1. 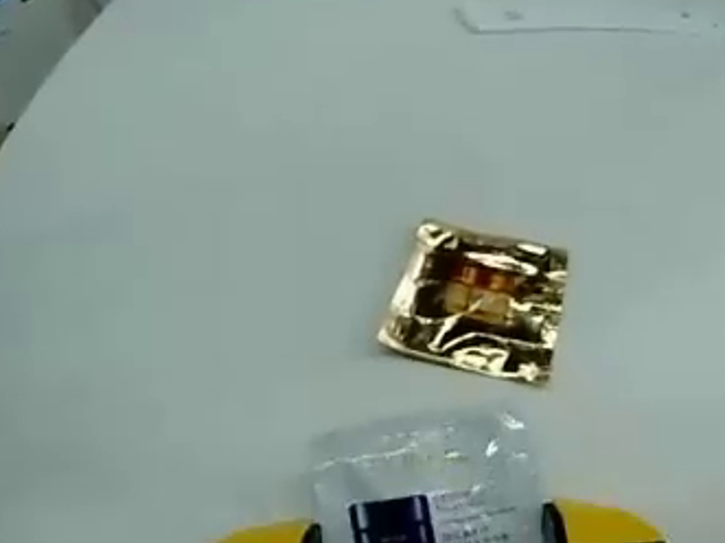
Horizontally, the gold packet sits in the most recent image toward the right.
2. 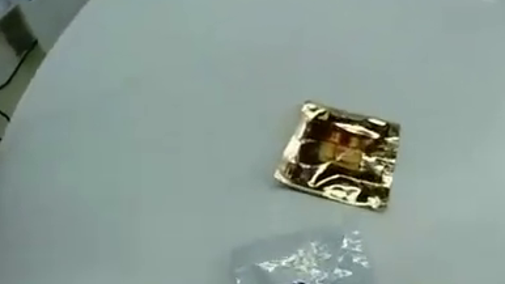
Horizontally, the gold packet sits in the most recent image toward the right.
